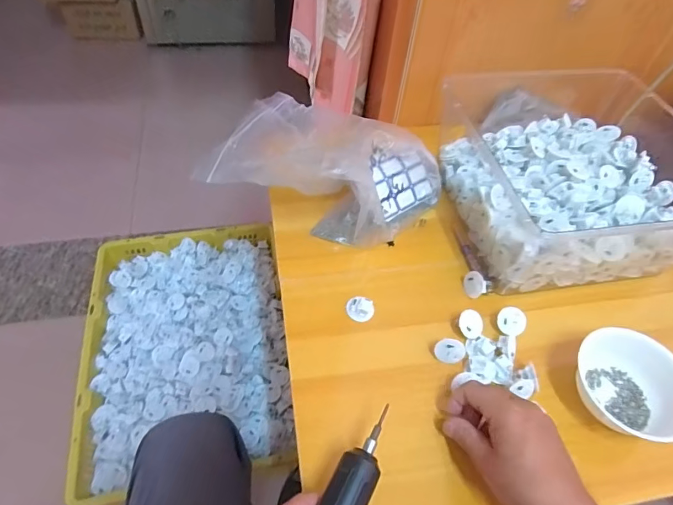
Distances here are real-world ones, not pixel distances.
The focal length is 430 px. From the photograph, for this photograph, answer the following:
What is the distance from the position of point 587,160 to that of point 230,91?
63.13 inches

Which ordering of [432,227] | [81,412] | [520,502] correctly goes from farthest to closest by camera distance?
[81,412] → [432,227] → [520,502]

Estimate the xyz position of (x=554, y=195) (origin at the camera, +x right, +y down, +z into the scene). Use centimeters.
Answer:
(29.3, -7.6, 57.6)

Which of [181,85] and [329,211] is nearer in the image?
[329,211]

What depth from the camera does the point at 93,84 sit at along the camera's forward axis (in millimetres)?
1758

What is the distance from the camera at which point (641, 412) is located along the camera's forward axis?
45.5 cm

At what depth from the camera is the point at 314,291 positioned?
0.530 metres

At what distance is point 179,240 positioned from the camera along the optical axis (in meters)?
0.890

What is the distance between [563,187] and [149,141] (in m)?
1.278

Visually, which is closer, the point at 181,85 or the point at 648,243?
the point at 648,243

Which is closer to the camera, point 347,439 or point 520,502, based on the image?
point 520,502

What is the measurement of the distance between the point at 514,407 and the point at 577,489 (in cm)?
7.2

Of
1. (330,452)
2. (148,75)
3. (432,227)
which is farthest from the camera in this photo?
(148,75)

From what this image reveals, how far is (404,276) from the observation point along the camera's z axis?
56.2 cm

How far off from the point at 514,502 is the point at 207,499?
0.321m

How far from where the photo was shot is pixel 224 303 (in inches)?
31.63

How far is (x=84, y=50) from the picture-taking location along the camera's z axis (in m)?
1.655

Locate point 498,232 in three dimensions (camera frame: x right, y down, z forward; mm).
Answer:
(192, -23, 508)

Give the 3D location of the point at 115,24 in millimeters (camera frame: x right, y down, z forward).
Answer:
(-887, -913, 1718)

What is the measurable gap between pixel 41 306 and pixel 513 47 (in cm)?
114.9

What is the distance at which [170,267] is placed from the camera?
0.866 meters

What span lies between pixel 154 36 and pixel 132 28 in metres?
0.138

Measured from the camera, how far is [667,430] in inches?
16.79
